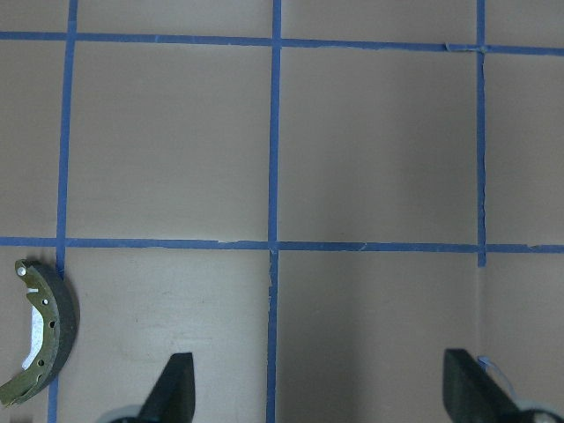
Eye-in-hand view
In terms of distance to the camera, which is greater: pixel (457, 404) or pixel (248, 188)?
pixel (248, 188)
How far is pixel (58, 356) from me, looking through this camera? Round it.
43 cm
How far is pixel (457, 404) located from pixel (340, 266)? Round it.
34 cm
